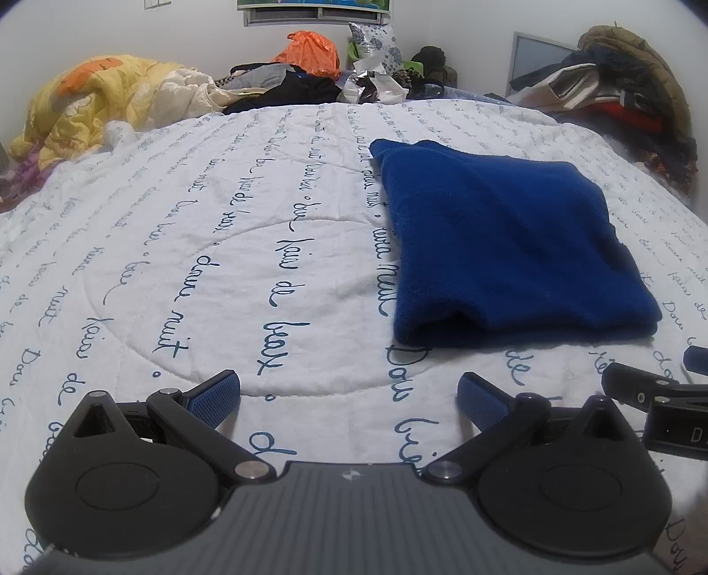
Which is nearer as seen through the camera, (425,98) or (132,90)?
(132,90)

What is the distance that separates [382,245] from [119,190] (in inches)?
14.05

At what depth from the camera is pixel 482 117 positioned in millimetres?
626

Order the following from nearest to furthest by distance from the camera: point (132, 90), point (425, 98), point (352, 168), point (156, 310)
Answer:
1. point (156, 310)
2. point (352, 168)
3. point (132, 90)
4. point (425, 98)

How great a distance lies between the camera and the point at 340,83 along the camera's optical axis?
77.4 cm

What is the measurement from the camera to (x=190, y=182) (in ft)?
1.11

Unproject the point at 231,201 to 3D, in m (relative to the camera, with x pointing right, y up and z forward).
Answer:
(-0.114, 0.092, 0.295)

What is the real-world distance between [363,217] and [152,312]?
0.18 meters

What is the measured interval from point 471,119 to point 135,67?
0.94 metres

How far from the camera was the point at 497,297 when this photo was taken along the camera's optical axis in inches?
6.71

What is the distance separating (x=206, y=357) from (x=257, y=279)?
0.215ft

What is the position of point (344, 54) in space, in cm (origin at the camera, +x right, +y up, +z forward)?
(-4.0, 182.3, 199.2)

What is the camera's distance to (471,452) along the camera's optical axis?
2.55 inches

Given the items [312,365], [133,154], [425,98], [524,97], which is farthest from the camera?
[524,97]

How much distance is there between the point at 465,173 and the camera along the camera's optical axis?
226mm

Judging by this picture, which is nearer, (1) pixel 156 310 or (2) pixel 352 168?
(1) pixel 156 310

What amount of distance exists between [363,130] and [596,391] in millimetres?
475

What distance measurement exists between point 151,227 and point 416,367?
0.26m

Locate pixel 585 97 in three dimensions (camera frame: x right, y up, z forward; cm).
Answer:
(117.6, 99.7, 109.5)

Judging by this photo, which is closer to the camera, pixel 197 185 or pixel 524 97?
pixel 197 185

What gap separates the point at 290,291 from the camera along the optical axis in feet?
0.66

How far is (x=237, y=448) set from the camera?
67 millimetres

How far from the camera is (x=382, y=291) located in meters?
0.20
